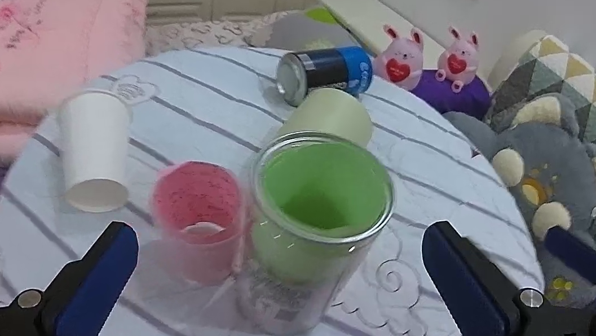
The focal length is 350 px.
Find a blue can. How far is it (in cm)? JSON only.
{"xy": [346, 68], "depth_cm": 40.5}
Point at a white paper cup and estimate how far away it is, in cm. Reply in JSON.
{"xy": [95, 118], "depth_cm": 25.2}
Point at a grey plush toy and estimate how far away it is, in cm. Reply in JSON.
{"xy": [568, 182], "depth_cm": 55.4}
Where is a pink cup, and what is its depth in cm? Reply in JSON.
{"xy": [195, 200], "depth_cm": 24.9}
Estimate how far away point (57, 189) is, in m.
0.258
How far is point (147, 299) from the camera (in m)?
0.206
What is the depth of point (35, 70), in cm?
64.5
